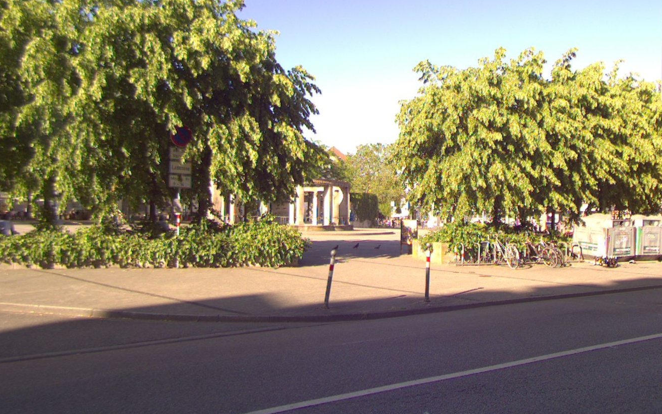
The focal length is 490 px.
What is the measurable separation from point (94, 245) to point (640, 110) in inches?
736

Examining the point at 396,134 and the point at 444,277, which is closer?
the point at 444,277

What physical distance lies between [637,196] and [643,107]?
11.2 feet

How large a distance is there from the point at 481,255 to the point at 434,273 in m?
3.39

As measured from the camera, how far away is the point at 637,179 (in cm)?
1882

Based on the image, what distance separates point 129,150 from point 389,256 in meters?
8.21

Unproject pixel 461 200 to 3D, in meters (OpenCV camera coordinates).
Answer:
(4.22, -0.19, 15.54)

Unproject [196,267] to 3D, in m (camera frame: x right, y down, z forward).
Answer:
(-3.42, 1.48, 13.21)

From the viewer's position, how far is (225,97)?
45.4 ft

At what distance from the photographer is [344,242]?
853 inches

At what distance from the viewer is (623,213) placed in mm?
15955

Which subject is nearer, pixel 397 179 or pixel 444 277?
pixel 444 277

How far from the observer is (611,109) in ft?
54.8

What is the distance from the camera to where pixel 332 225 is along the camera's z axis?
35046 millimetres

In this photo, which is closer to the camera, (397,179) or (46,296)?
(46,296)

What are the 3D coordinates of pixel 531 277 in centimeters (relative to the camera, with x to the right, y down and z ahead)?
(500, 168, 1184)

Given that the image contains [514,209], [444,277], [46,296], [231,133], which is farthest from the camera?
[514,209]

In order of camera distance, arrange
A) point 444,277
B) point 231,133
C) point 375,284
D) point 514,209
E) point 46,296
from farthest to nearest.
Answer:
point 514,209 → point 231,133 → point 444,277 → point 375,284 → point 46,296

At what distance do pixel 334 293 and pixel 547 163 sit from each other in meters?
10.5

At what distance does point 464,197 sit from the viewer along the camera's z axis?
50.9 feet

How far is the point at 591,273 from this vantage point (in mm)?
12766

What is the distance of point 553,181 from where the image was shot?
17.1 m

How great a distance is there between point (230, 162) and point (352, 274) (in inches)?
168
